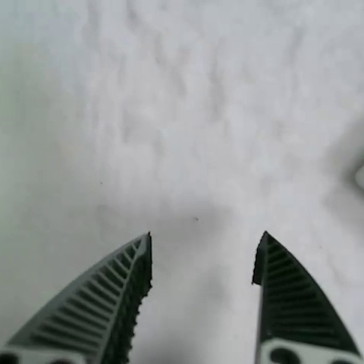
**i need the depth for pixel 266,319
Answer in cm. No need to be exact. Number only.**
9

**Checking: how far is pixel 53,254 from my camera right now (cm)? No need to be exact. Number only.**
15

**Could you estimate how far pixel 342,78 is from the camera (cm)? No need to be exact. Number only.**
13

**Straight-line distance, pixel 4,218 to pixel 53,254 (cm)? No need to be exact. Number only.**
3

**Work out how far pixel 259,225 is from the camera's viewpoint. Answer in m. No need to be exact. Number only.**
0.14

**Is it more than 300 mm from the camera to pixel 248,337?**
no

